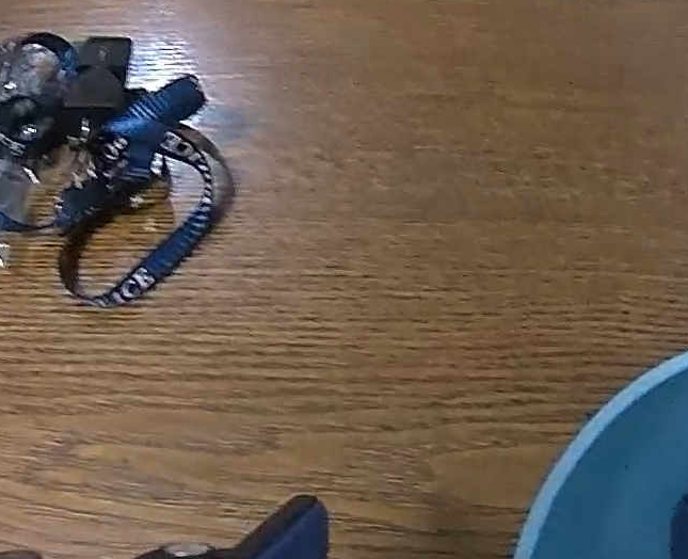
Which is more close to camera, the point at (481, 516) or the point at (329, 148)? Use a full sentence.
Weighing the point at (481, 516) against the point at (329, 148) for camera distance, the nearer is the point at (481, 516).
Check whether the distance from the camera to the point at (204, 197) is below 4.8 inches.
Nope.
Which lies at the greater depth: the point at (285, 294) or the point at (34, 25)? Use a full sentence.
Given the point at (285, 294) and the point at (34, 25), the farther one from the lens is the point at (34, 25).
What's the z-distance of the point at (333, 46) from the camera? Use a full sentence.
In camera coordinates, the point at (333, 46) has a depth of 12 inches.
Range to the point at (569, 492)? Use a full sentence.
Seen from the camera, the point at (569, 492) lies at a depth of 6 inches.
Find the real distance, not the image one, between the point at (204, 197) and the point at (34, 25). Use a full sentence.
Going straight from the point at (204, 197) to the point at (34, 25) covers 5 inches.
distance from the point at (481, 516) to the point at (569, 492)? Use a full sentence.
In the real scene, the point at (481, 516) and the point at (569, 492) are separated by 3 inches, point to point.
